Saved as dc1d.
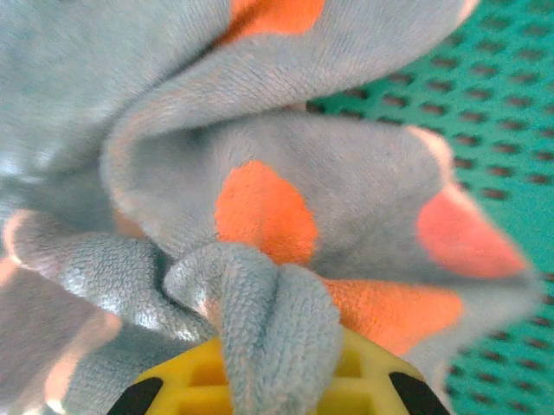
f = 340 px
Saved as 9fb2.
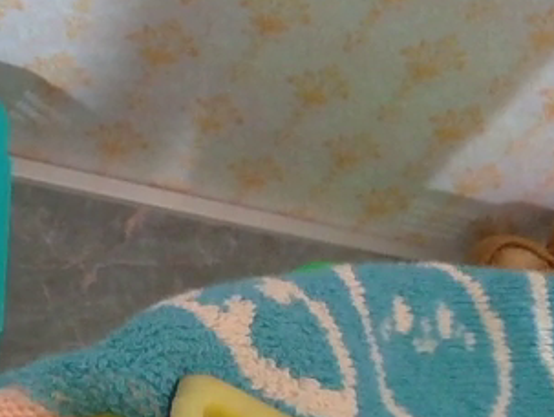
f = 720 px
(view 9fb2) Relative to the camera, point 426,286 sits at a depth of 0.13 m.
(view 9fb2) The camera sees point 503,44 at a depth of 0.61 m.
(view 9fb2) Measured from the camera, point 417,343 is 0.12 m away.
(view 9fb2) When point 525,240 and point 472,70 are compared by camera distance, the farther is point 525,240.
